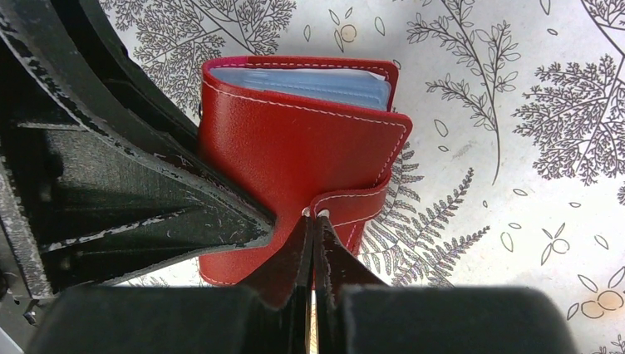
Behind point <620, 26>, at a greater camera distance, sits point <439, 226>, by 4cm.
Checking point <79, 72> against point <610, 313>, the one with less depth is point <79, 72>.
From where the picture was taken, point <618, 108> is about 13cm away.
From the lens, point <432, 184> is about 16cm away.
Point <238, 199> sits 14cm from the camera.
distance from point <238, 199> to point <610, 313> is roughly 17cm
The real-world distance between point <79, 72> and point <439, 226> is approximately 15cm.
The Euclidean distance from point <618, 108> to point <432, 184> measures 7cm.
